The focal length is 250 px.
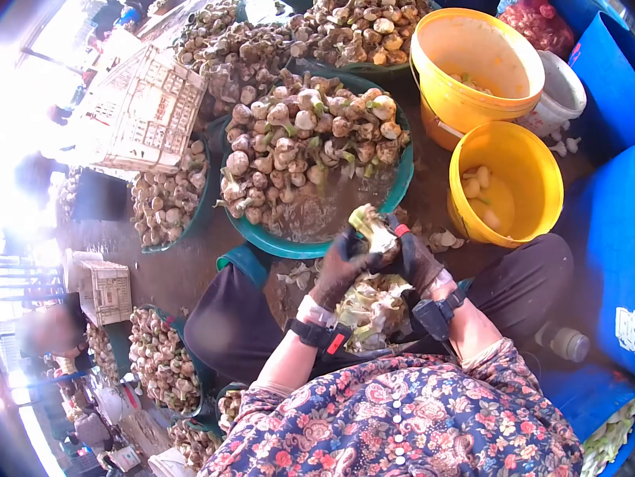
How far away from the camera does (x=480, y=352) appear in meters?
0.278

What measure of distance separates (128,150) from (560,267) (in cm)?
97.4

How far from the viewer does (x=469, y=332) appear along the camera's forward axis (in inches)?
11.79

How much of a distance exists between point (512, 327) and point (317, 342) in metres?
0.332

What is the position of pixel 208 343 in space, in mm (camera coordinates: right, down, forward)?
(-234, 219, 447)

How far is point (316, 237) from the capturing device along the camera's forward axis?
0.651 m

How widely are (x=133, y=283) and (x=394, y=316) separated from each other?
1.525 metres

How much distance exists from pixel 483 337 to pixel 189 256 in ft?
3.533

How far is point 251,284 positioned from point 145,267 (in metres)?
1.060

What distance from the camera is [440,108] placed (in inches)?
17.67

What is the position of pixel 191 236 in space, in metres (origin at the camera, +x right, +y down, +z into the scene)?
(-0.570, -0.010, 0.999)

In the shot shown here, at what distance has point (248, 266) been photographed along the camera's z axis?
0.593 m

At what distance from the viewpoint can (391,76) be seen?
54.4 cm

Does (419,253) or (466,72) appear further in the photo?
(466,72)

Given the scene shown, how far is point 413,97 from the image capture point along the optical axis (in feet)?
1.903

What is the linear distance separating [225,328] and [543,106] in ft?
3.328

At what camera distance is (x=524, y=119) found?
48.7 centimetres

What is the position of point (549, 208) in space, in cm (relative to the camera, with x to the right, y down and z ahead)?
(49.8, -7.0, 34.8)

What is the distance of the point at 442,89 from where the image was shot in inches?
14.25

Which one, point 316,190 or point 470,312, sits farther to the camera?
point 316,190
